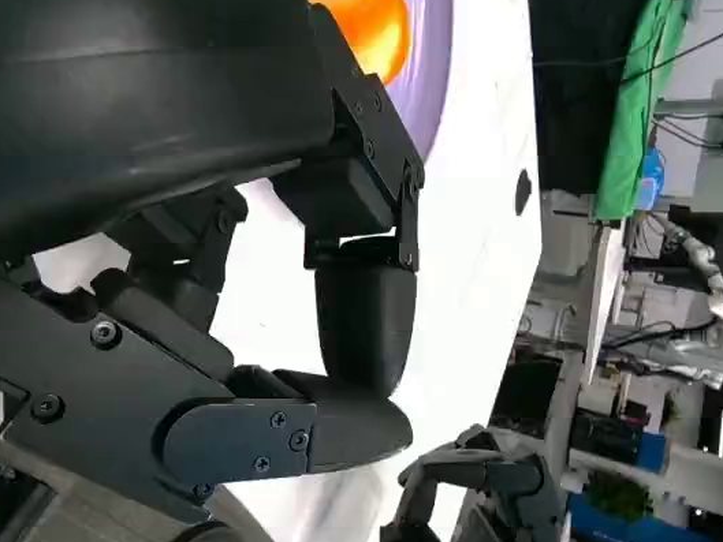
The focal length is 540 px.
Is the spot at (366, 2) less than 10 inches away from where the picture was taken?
Yes.
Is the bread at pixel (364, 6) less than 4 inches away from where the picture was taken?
No.
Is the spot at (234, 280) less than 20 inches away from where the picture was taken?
Yes.
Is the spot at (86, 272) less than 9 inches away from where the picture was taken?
Yes.
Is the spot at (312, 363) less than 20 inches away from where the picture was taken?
Yes.
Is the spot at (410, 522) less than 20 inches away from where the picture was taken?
Yes.
